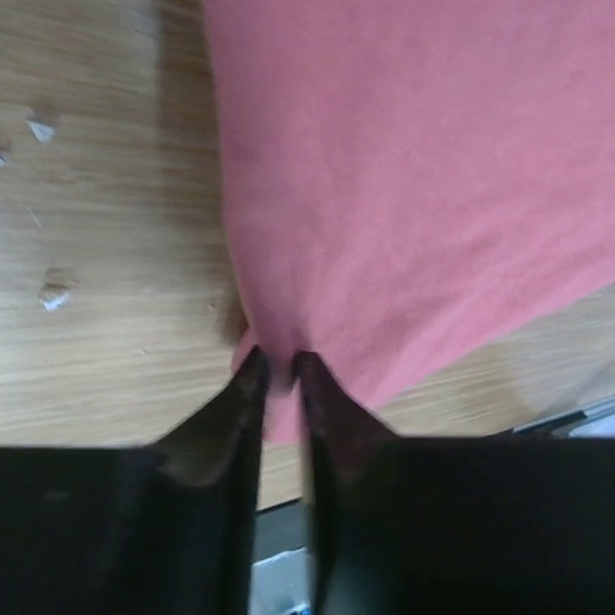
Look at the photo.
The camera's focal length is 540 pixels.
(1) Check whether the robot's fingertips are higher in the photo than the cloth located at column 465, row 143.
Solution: no
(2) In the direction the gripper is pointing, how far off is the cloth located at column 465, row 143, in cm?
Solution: 4.0 cm
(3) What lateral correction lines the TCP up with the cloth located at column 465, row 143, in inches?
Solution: 1.9 in right
